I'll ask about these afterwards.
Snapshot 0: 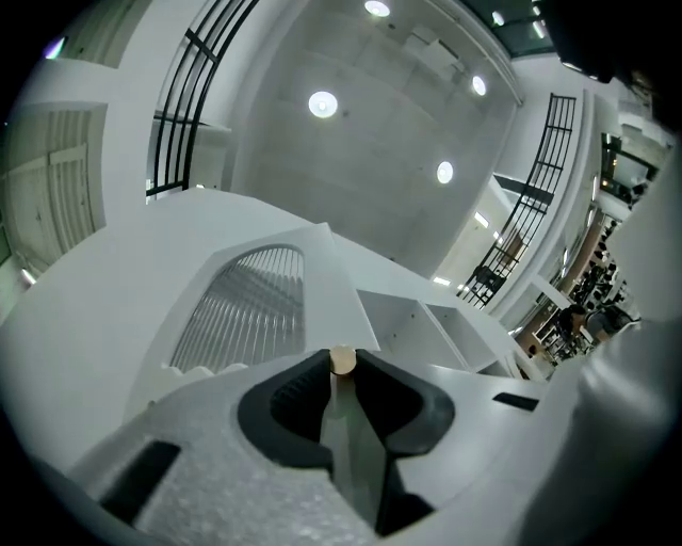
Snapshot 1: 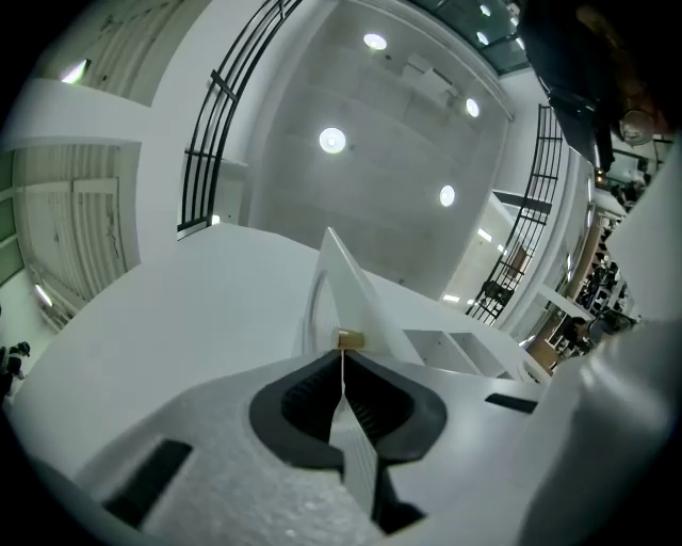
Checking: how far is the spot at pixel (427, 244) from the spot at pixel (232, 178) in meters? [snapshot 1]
Straight-line distance, the spot at pixel (427, 244) to the spot at pixel (232, 178): 5.5 m.
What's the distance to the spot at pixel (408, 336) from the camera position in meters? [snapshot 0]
The spot at pixel (408, 336) has a depth from the camera of 0.6 m.
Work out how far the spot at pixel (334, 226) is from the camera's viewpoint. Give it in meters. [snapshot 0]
From the lens, the spot at pixel (334, 226) is about 4.7 m away.
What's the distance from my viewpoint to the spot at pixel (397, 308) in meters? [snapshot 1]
The spot at pixel (397, 308) sits 1.3 m from the camera.
